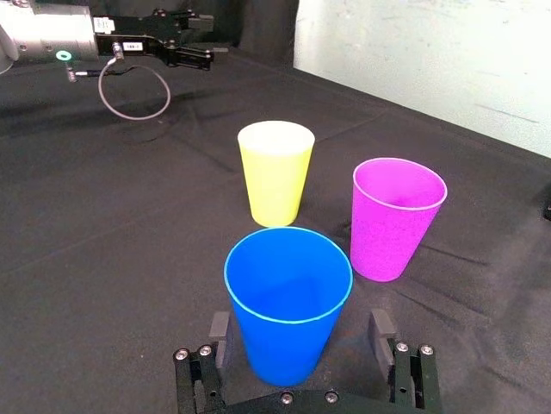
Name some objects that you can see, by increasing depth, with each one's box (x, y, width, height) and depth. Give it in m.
blue plastic cup: [225, 227, 128, 159]; 0.214 m
yellow plastic cup: [238, 121, 77, 106]; 0.255 m
magenta plastic cup: [350, 158, 98, 124]; 0.274 m

